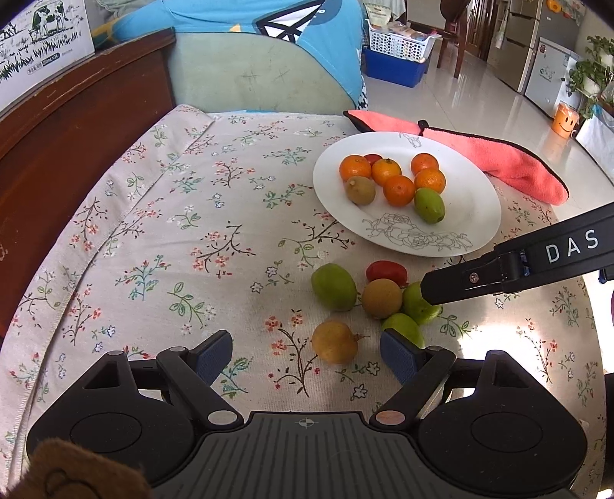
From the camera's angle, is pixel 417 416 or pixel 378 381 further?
pixel 378 381

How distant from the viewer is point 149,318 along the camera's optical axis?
0.197m

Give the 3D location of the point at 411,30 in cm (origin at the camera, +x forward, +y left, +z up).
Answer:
(117.7, -61.1, 137.9)

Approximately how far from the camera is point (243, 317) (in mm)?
200

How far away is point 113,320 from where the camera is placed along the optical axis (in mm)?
194

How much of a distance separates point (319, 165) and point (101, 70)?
0.283 meters

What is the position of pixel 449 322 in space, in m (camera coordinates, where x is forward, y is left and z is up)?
(0.195, -0.107, -0.043)

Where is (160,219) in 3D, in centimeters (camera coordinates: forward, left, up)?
(26.4, 15.1, 4.7)

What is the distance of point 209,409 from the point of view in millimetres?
63

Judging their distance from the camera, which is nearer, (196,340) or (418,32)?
(196,340)

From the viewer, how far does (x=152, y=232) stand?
25.2 centimetres

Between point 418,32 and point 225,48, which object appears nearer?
point 225,48

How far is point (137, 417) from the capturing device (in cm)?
5.3

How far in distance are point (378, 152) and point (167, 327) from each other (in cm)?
29.2

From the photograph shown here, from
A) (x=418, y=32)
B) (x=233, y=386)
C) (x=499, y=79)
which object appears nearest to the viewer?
(x=233, y=386)

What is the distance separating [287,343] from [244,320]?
0.036 m

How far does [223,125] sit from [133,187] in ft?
0.596

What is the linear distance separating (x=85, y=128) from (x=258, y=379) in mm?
319

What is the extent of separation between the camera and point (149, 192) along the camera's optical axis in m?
0.297

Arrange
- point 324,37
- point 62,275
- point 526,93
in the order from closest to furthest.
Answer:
point 62,275, point 324,37, point 526,93

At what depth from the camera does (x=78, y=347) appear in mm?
178

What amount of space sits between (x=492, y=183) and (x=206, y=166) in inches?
14.53

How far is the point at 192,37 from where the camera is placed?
319 mm
